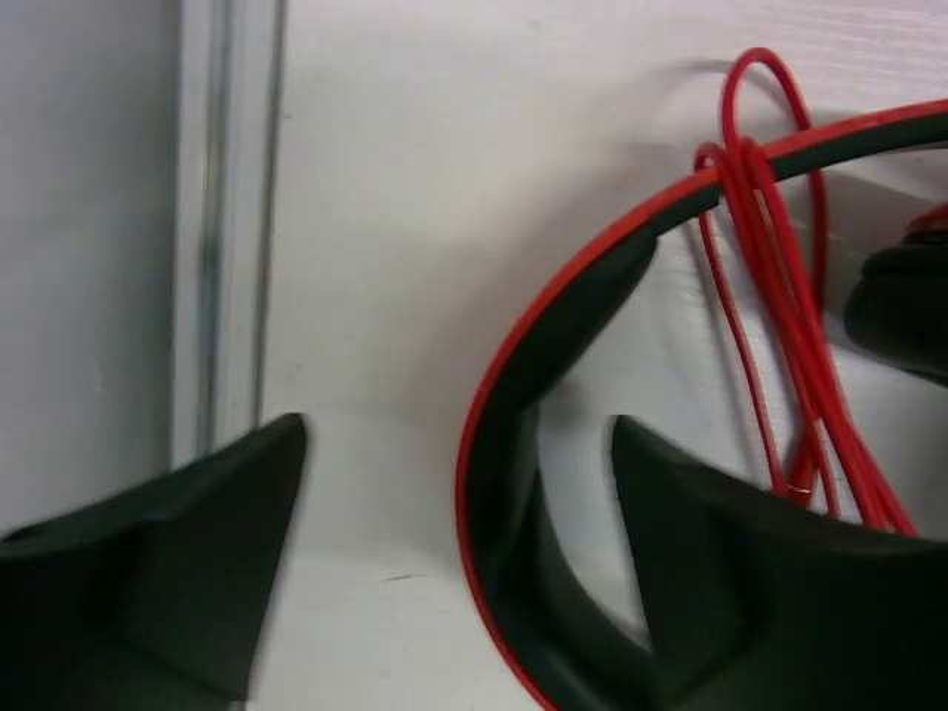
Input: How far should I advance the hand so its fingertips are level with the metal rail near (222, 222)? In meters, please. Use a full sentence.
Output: Along the gripper's pointing direction, the metal rail near (222, 222) lies ahead of the fingertips by 0.066 m.
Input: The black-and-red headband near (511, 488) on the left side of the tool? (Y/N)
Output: N
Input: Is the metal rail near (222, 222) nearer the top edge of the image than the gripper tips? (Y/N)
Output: Y.
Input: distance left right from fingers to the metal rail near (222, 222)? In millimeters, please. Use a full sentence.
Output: For the fingers to line up with the metal rail near (222, 222), the hand should shift 74 mm to the left.
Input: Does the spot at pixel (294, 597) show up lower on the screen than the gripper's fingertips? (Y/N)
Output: Y.
